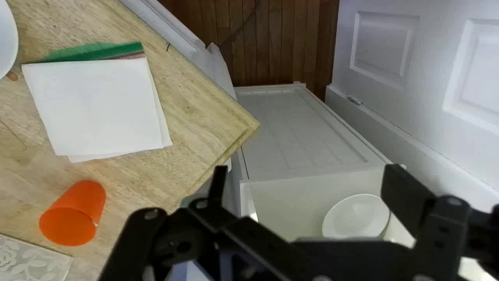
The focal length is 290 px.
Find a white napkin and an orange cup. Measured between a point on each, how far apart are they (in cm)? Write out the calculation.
White napkin: pixel (98, 102), depth ≈ 42.6 cm
Orange cup: pixel (68, 223), depth ≈ 43.1 cm
Offset in the image plane ≈ 18.6 cm
Depth offset = 43.1 − 42.6 = 0.5 cm
Distance = √(offset in the image plane² + depth offset²) = √(18.6² + 0.5²) = 18.6 cm
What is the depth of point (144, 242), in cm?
9.3
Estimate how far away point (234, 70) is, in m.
1.391
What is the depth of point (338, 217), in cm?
69.6
